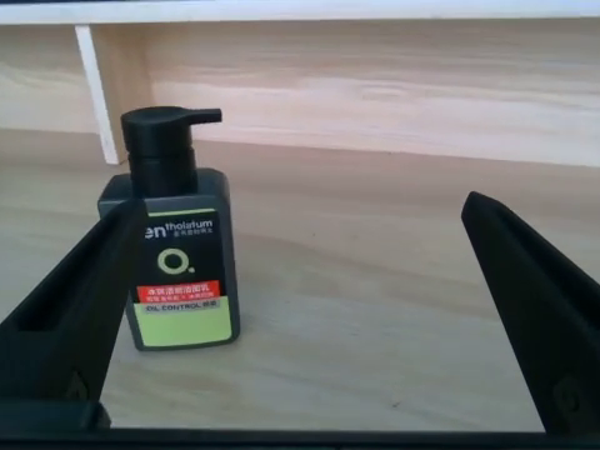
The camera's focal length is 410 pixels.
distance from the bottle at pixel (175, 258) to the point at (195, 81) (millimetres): 381
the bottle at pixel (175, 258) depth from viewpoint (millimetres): 214
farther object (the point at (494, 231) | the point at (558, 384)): point at (494, 231)
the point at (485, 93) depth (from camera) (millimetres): 460
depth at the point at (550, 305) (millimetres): 87
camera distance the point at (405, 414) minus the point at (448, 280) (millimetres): -92
